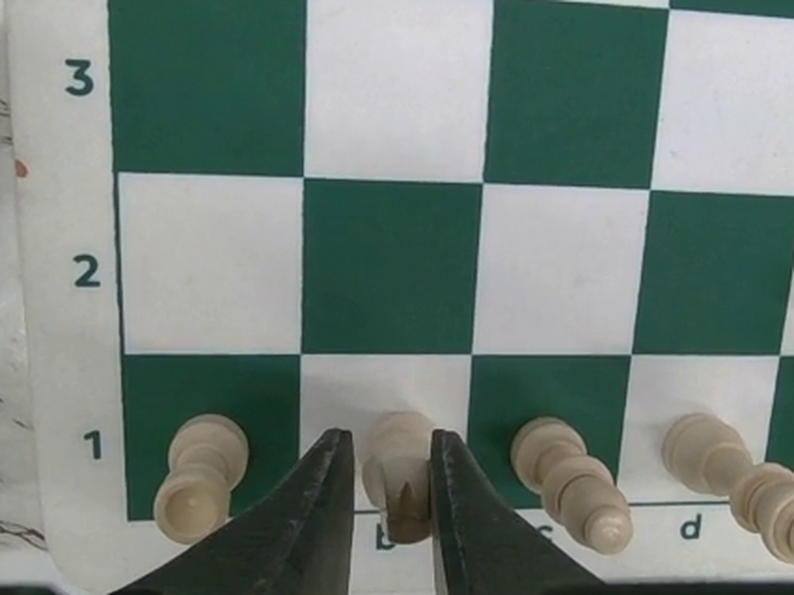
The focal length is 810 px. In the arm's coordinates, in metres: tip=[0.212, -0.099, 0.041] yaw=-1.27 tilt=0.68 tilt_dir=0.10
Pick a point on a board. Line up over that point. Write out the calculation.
Board: at (465, 140)
Spot straight below the gripper: (374, 404)
Offset right in the picture ≈ 0.020 m
Offset up in the picture ≈ 0.057 m
Picture right, in the arm's axes = (cos(yaw), sin(yaw)) = (cos(-1.27), sin(-1.27)) = (0.296, -0.955)
Picture up, in the arm's axes = (-sin(yaw), cos(yaw)) = (0.955, 0.296)
Move = offset right × picture right + offset up × picture up = 0.020 × (0.296, -0.955) + 0.057 × (0.955, 0.296) = (0.060, -0.002) m
Target = tip + move = (0.212, -0.099) + (0.060, -0.002) = (0.272, -0.101) m
Distance to move = √(0.060² + (-0.002)²) = 0.060 m
Lined up before moving (within 0.02 m)? 0.060 ≥ 0.02, so no
